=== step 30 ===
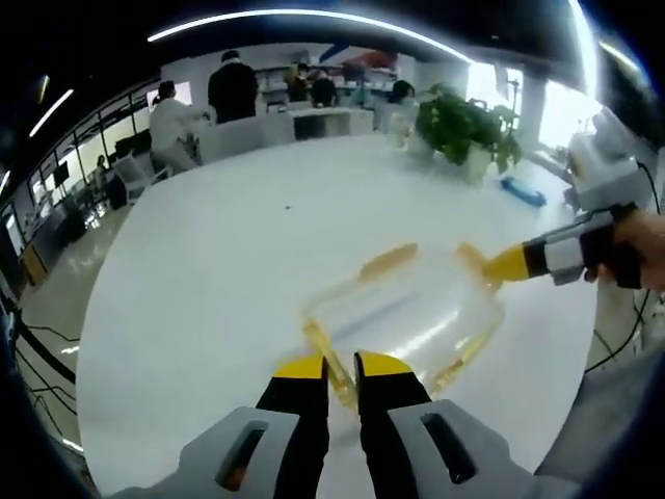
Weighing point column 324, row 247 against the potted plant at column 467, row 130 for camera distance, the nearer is point column 324, row 247.
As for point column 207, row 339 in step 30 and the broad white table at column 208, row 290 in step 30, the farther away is the broad white table at column 208, row 290 in step 30.
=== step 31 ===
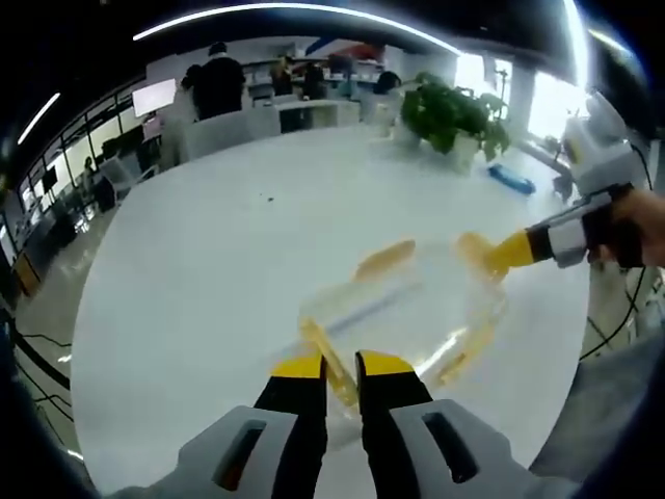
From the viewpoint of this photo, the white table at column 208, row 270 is 11 in away.
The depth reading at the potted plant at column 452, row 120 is 19 in.
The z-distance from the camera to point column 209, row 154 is 30 in.
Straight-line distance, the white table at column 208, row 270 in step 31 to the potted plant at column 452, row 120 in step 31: 26 in.
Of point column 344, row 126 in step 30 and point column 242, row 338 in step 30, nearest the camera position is point column 242, row 338 in step 30.
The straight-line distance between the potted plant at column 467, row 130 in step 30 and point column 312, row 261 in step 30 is 22 in.
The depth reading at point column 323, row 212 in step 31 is 15 in.
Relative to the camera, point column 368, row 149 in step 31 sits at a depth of 26 in.
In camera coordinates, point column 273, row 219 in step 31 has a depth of 14 in.
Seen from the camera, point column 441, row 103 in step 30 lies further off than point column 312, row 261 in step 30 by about 7 in.
